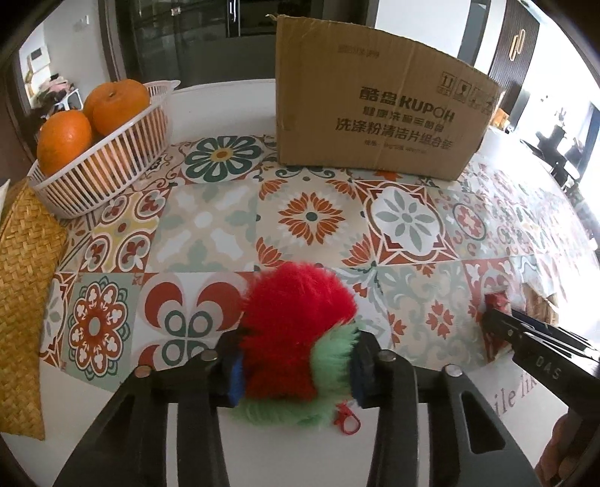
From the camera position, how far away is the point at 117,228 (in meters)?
0.18

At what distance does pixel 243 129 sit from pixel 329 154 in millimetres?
139

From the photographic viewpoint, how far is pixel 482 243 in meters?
0.19

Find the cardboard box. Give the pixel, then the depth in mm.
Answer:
(379, 112), 170 mm

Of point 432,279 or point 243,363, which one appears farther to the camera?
point 432,279

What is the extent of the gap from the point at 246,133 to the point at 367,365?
291 millimetres

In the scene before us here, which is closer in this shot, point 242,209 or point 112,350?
point 112,350

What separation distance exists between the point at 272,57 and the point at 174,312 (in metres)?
0.56

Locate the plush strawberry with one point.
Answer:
[296, 333]

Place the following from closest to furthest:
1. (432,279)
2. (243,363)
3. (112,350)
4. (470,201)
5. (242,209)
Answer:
(243,363)
(112,350)
(432,279)
(242,209)
(470,201)

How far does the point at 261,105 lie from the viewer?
322 mm

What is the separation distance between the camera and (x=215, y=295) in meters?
0.15

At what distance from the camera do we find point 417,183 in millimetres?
233

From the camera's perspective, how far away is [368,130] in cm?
18.7

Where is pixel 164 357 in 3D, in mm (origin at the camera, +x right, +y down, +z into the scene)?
(-91, 70, 126)

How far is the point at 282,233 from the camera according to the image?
18.4cm

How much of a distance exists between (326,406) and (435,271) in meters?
0.15

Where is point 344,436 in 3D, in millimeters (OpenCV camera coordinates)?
(29, 113, 108)

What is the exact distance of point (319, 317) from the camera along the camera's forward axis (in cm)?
9.2
